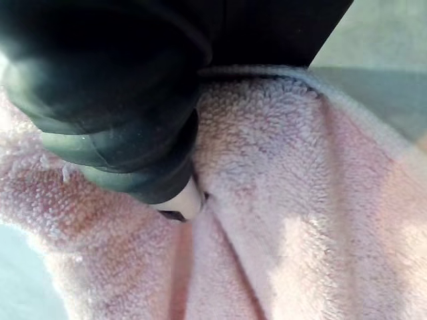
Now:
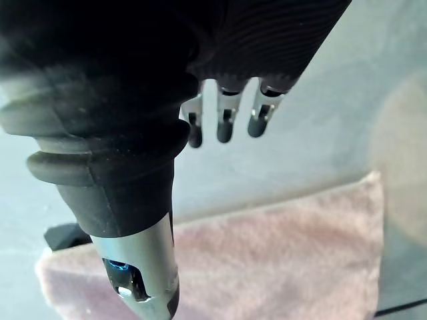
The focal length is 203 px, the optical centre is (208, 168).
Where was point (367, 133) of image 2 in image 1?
out of view
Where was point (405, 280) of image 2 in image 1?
out of view
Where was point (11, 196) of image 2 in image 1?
out of view
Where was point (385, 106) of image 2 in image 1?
out of view
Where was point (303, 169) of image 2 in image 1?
out of view
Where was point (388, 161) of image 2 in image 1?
out of view
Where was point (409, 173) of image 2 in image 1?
out of view
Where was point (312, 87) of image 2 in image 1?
out of view
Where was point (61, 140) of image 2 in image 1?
on the gripper
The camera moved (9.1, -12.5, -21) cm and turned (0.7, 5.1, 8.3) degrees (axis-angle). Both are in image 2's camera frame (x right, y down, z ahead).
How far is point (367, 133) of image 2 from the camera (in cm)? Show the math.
Same point in image 1: out of view, so can't triangulate
Depth ≈ 28.5 cm
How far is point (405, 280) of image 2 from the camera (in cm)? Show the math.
Same point in image 1: out of view, so can't triangulate
Depth ≈ 34.9 cm
